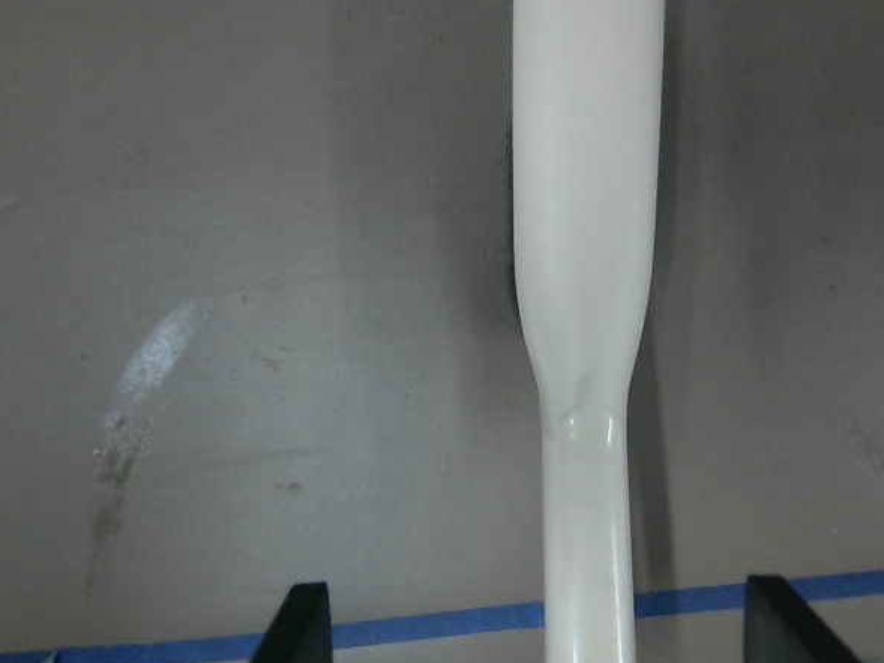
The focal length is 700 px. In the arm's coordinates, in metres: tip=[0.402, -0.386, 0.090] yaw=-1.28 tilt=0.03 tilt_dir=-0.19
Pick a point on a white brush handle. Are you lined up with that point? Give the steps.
White brush handle: pixel (589, 44)
Going straight down, the gripper lands at: (508, 471)
Error right in the image ≈ 0.021 m
Error up in the image ≈ 0.138 m
Image right, in the arm's axes = (cos(yaw), sin(yaw)) = (cos(-1.28), sin(-1.28)) = (0.287, -0.958)
Image up, in the arm's axes = (-sin(yaw), cos(yaw)) = (0.958, 0.287)
Move = error right × image right + error up × image up = 0.021 × (0.287, -0.958) + 0.138 × (0.958, 0.287) = (0.138, 0.019) m
Goal = tip + move = (0.402, -0.386) + (0.138, 0.019) = (0.540, -0.367) m
Length of the move = √(0.138² + 0.019²) = 0.139 m
Lined up (within 0.02 m)? 0.139 ≥ 0.02, so no
